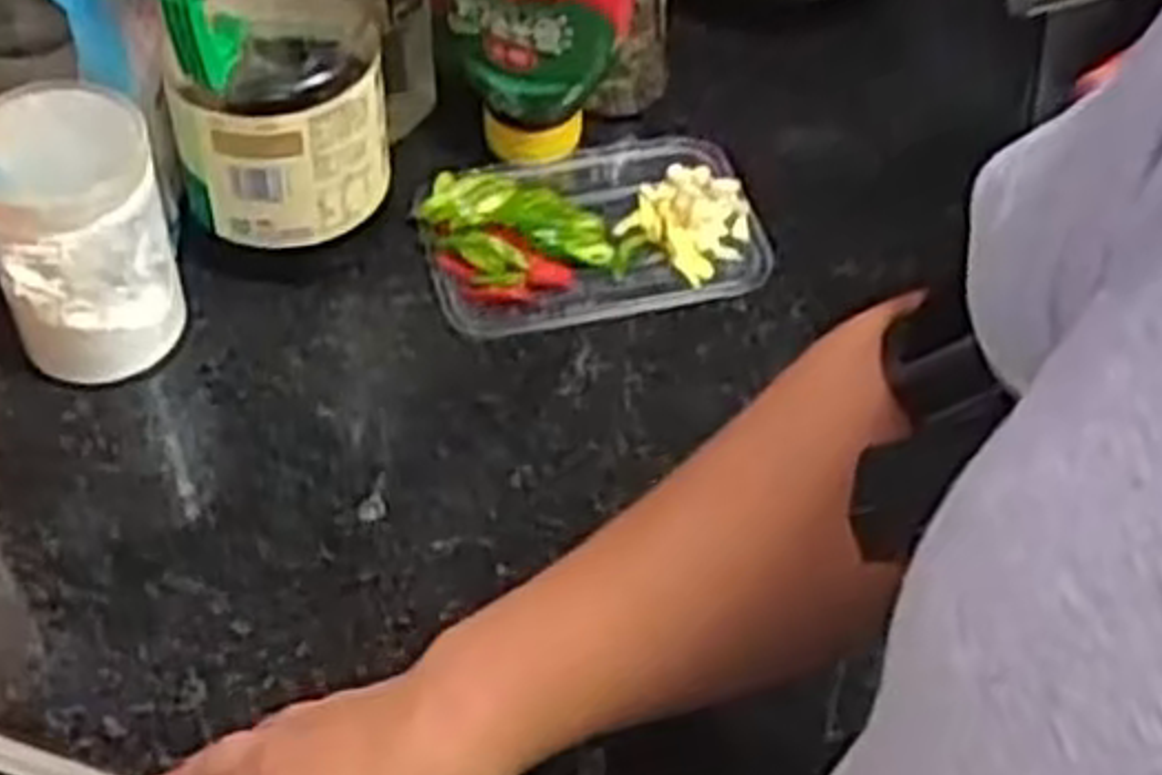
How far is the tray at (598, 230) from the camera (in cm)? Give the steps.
Edges: (426, 261), (752, 207)
Physical span ≈ 17.1 cm
Span in the image = √((752 − 426)² + (261 − 207)²) = 330 px
Focal length ≈ 1530 px
Depth = focal length × physical span / span in the image = 1530 × 17.1 / 330 = 79.3 cm
